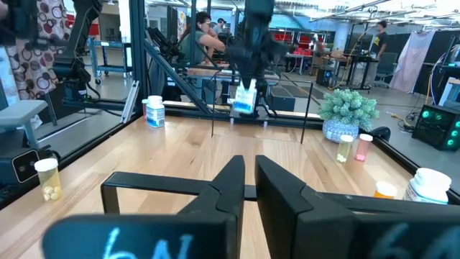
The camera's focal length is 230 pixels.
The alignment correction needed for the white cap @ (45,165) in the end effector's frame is 0.28 metres left and 0.11 metres down.
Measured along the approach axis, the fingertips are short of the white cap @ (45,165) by 0.20 metres.
